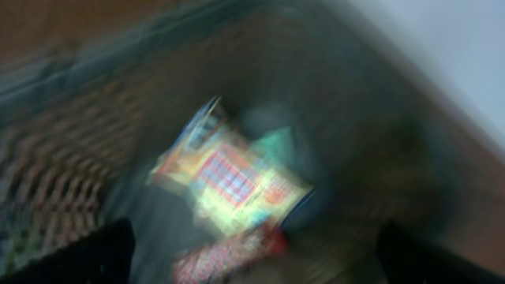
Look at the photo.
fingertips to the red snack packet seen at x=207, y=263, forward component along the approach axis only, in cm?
19.1 cm
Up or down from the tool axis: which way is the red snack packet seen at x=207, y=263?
down
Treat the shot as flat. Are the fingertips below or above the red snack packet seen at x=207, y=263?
above
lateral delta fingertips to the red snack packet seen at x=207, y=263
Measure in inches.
left: 2.7 in
